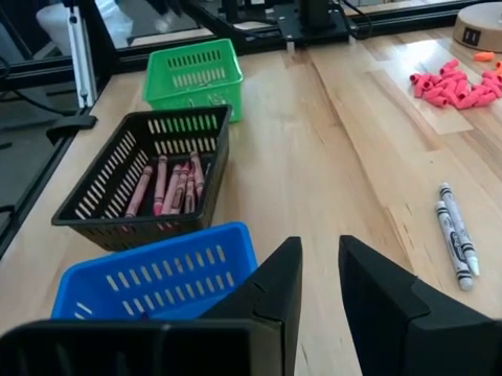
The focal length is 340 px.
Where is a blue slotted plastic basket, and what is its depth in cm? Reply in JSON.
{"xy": [162, 281], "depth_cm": 22.2}
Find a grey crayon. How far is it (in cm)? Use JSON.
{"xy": [446, 191], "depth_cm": 29.3}
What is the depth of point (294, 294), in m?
0.070
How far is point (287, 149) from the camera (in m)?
0.369
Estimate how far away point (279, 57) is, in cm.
56.1
